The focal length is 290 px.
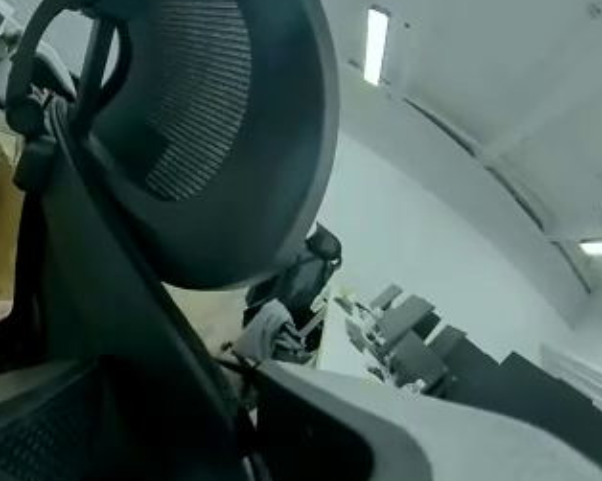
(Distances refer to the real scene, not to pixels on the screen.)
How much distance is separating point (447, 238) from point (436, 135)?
4.139 ft

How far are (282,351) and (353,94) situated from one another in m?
3.424

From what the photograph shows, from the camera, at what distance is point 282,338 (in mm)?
1639

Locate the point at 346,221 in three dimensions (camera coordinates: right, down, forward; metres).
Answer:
(0.550, -0.229, 3.740)

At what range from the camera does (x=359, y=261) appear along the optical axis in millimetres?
3671

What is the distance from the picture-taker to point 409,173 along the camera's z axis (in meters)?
3.705

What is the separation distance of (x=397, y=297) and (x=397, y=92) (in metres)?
2.668

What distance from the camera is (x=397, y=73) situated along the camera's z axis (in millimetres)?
3478

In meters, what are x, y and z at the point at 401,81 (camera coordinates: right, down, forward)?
(1.372, -1.911, 3.556)

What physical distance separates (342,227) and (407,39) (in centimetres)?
222.0

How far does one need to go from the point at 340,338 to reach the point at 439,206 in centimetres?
271.2

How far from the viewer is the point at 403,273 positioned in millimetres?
3600

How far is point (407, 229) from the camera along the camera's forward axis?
365.3 centimetres

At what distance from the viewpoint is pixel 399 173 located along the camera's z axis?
371.7 cm

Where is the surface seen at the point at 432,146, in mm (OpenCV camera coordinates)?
(1687, -1113, 3714)

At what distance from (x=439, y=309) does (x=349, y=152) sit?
84.35 inches

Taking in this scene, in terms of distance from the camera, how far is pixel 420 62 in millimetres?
3070

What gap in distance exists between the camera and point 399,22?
272.3 centimetres
